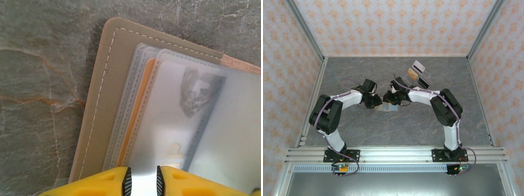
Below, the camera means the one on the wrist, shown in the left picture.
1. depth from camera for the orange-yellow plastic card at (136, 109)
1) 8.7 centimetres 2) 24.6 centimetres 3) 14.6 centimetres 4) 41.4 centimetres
1
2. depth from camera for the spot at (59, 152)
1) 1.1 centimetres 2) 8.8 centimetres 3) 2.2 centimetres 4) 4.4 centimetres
2
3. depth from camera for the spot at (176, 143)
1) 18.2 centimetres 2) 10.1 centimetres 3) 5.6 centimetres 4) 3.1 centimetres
2
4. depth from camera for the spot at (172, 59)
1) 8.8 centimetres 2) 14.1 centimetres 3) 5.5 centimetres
1
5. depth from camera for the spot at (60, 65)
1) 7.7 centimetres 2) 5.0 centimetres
1
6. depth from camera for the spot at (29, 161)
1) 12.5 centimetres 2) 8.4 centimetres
2
